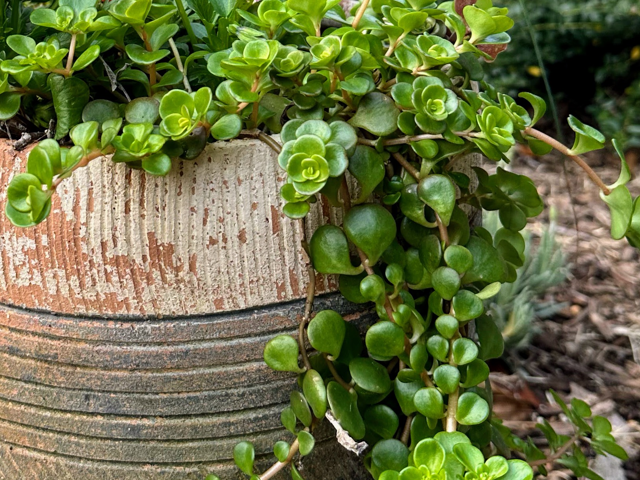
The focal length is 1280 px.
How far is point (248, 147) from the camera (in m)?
0.52
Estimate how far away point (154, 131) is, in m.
0.50
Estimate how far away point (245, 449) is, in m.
0.52
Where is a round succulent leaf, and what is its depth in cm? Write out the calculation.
Position in the image: (370, 229)
Endpoints: (358, 206), (383, 252)
Size in pixels = √((383 − 358)² + (252 − 206)²) = 52 px
Physical size ≈ 2.1 cm
Depth = focal length × physical size ÷ size in pixels = 1280 × 2.1 ÷ 52 = 51.7 cm
